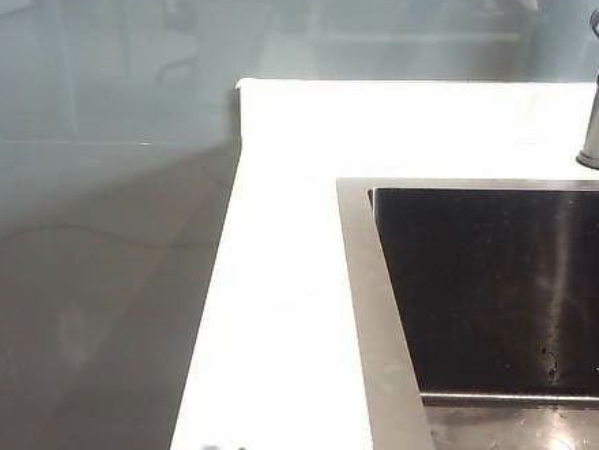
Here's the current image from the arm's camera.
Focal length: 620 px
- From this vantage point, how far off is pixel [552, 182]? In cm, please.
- 50.4 centimeters, roughly.
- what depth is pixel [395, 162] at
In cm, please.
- Close to 55.1 centimeters.
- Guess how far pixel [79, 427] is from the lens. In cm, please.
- Looks like 75.7 centimeters.
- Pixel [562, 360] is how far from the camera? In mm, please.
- Approximately 551 millimeters.
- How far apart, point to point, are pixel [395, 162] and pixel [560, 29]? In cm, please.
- Around 20.5 centimeters, point to point.
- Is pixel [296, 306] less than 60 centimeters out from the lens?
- yes
